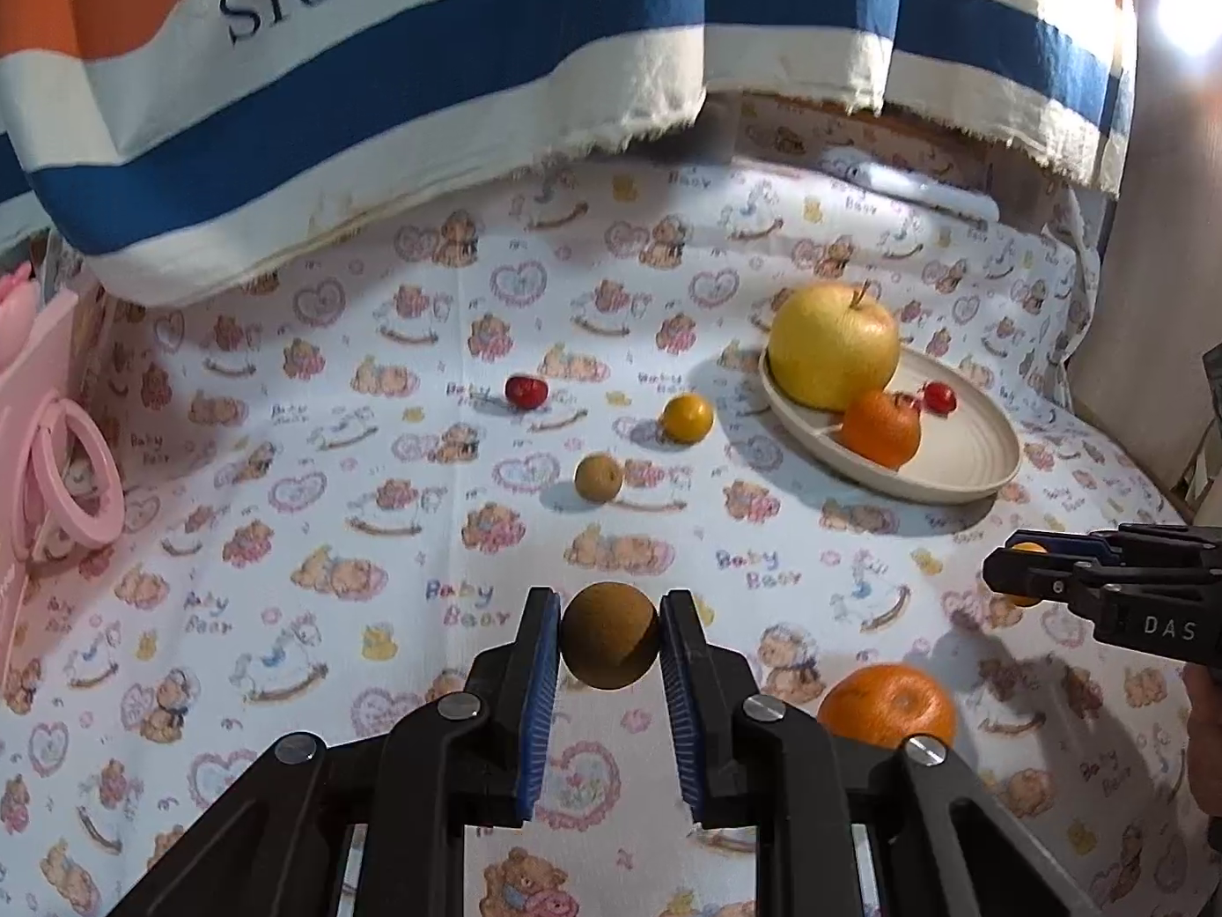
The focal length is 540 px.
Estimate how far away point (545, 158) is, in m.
0.239
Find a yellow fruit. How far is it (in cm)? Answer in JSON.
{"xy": [833, 347], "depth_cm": 29.7}
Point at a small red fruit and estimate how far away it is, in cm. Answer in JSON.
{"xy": [525, 391], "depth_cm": 32.3}
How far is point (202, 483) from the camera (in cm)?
28.0
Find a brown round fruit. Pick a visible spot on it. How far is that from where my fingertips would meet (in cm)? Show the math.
Where the fingertips would meet: pixel (601, 605), depth: about 13.1 cm
Brown round fruit: pixel (607, 641), depth: about 10.5 cm
Ahead = object depth - fingertip depth = 10.5 - 13.1 = -2.6 cm
Right of the fingertips: about 0.1 cm
Down from the fingertips: about 0.1 cm
Distance = sqrt(ahead^2 + right^2 + down^2) = sqrt((-2.6)^2 + 0.1^2 + 0.1^2) = 2.6 cm
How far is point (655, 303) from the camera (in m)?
0.356
